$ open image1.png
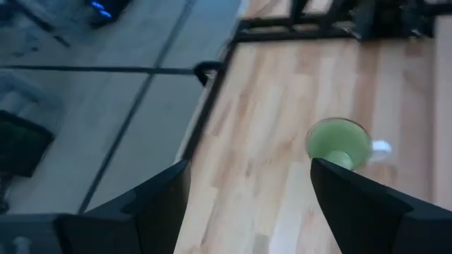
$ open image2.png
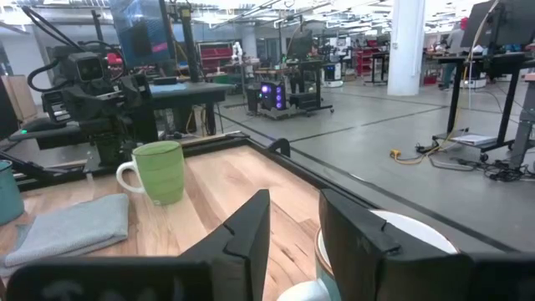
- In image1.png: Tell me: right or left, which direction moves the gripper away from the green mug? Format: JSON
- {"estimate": "left"}
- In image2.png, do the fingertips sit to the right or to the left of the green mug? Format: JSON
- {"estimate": "right"}
